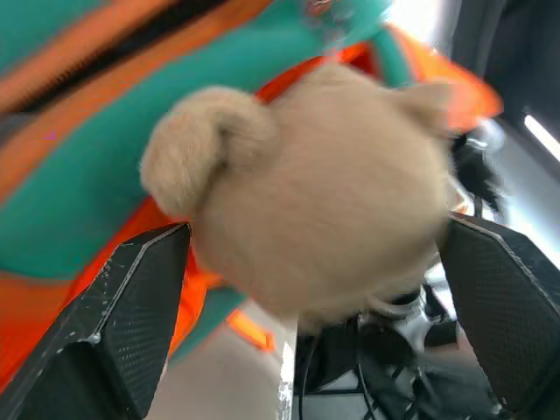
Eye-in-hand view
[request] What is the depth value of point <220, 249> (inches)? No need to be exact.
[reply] Its depth is about 4 inches.
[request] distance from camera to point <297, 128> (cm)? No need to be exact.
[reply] Maybe 9 centimetres.
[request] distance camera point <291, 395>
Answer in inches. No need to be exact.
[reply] I'd estimate 15 inches.
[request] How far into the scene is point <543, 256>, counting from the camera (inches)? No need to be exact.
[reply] 3 inches.
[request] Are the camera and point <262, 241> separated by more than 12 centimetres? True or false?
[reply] false
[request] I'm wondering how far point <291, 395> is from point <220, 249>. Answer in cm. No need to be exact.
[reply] Just about 35 centimetres.
